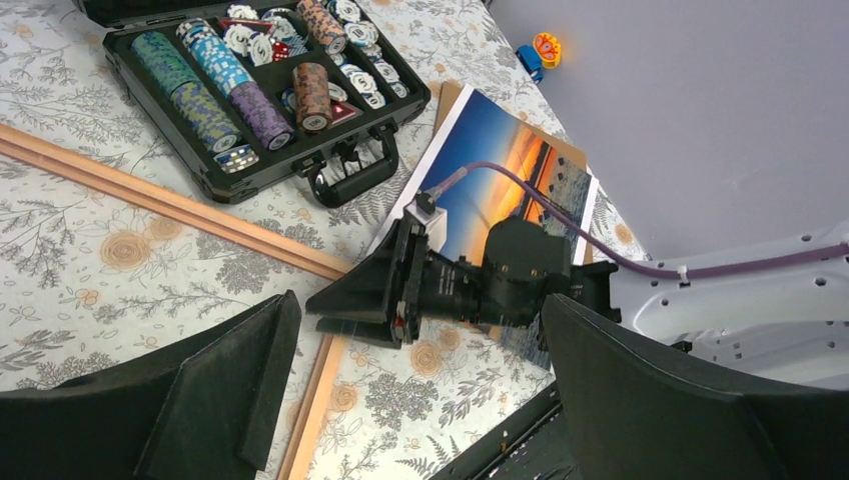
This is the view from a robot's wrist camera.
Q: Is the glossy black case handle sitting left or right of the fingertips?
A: left
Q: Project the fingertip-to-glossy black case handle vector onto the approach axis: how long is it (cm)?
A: 29.2cm
